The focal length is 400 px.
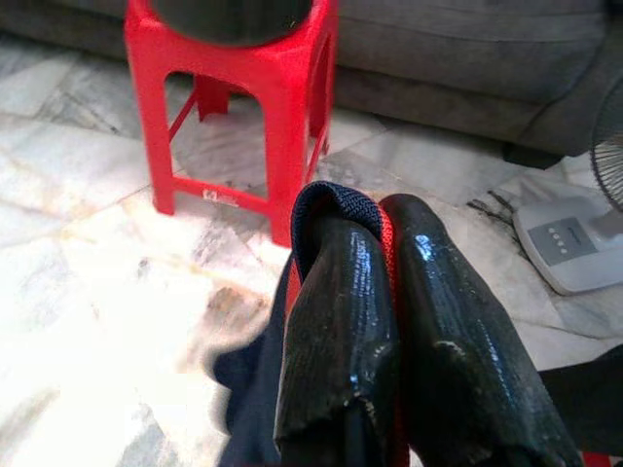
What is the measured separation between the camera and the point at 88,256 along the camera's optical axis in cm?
79.3

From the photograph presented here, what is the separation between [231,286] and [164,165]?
0.268m

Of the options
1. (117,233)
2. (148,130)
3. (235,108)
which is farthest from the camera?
(235,108)

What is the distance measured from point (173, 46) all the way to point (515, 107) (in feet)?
2.410

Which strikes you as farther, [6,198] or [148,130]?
[6,198]

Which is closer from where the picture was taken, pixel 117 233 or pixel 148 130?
pixel 148 130

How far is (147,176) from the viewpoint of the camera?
0.905 m

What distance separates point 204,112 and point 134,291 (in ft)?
1.587

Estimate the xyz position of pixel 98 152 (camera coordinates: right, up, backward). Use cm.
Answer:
(-50.5, 17.1, -92.4)

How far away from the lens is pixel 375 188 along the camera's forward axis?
3.151ft

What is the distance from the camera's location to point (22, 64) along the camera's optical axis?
104.0cm

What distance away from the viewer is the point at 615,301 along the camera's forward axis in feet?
2.898

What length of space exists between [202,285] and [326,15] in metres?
0.537

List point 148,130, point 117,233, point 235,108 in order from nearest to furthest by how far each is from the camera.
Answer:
point 148,130
point 117,233
point 235,108

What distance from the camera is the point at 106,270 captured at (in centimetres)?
78.2

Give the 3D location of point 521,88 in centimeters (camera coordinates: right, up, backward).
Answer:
(44.1, 28.9, -83.0)

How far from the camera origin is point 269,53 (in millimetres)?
527

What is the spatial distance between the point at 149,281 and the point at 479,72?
79.9cm

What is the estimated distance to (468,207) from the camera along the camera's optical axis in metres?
0.967

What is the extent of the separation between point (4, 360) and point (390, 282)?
846 millimetres

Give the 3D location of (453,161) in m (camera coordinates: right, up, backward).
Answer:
(0.372, 0.170, -1.041)

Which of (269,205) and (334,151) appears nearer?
(269,205)

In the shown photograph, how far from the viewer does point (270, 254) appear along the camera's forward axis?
2.757 feet
